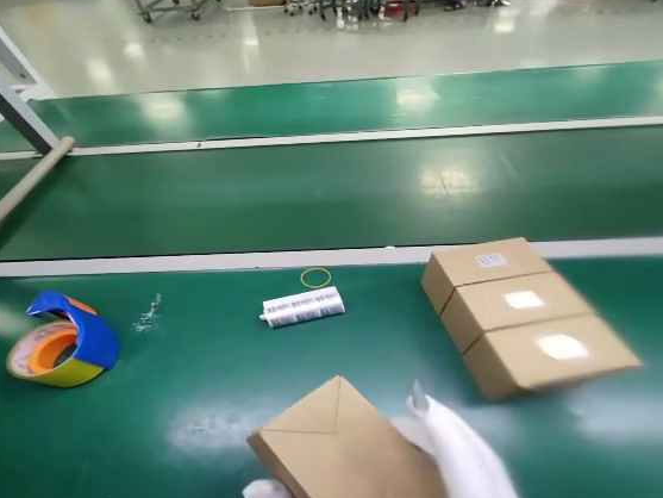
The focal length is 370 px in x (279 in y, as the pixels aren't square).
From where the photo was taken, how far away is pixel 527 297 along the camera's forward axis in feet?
1.26

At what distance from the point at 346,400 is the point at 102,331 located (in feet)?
1.32

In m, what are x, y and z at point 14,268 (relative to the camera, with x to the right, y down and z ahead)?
(-0.549, 0.046, 0.630)

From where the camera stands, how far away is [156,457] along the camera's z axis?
36.7 centimetres

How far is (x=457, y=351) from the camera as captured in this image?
44.4cm

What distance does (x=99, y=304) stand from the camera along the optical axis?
21.04 inches

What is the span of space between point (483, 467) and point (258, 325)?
361 millimetres

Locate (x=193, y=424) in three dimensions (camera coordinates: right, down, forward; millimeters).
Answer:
(-151, 254, 394)

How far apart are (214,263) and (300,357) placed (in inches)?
10.99

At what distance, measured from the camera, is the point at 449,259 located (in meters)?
0.43

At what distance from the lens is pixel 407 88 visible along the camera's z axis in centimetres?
513.0

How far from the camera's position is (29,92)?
1242 mm

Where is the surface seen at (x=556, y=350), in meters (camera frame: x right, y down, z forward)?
(0.202, 0.120, 0.331)

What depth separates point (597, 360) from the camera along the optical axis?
32.4cm

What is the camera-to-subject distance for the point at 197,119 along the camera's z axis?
19.653ft
